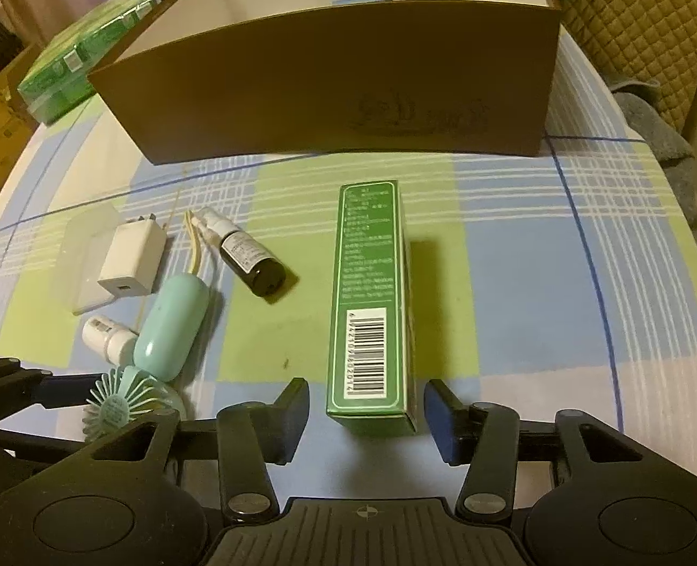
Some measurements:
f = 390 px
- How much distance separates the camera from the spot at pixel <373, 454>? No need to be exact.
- About 19cm from the camera.
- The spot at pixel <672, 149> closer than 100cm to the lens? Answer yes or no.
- yes
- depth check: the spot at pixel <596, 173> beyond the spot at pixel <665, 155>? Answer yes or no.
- no
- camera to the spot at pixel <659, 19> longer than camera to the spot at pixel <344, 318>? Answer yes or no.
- yes
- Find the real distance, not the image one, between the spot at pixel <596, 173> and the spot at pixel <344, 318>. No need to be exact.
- My estimate is 22cm.
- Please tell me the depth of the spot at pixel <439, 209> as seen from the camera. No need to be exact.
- Estimated at 25cm.
